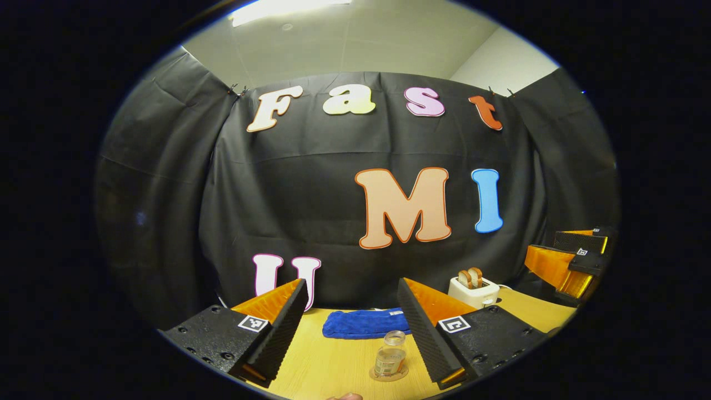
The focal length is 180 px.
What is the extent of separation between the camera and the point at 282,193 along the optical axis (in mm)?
640

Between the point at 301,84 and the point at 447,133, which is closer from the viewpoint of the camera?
the point at 447,133

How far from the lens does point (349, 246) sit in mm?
608

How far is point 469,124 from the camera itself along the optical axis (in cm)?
64.3

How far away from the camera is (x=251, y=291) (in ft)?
1.943

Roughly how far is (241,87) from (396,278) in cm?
168.0

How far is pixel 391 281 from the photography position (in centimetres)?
59.7

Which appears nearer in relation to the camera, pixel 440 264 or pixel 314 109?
pixel 440 264

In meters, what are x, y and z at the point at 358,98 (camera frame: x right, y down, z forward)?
(0.013, -0.566, 0.715)

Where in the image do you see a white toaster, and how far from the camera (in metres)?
[475,294], 0.363 metres

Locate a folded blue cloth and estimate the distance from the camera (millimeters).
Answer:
(364,323), 454 millimeters

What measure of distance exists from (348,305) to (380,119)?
877 mm

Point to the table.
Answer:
(316, 366)

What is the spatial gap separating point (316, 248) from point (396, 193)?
1.188ft

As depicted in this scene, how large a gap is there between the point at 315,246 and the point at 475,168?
742 mm

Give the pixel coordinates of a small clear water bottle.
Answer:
(390,358)

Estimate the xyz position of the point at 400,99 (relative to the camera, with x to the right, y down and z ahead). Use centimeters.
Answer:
(21.0, -54.6, 68.6)

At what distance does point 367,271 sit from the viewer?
0.601 metres

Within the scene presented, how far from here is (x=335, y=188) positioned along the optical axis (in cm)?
62.9

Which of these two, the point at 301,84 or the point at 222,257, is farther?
the point at 301,84

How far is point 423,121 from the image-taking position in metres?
0.658
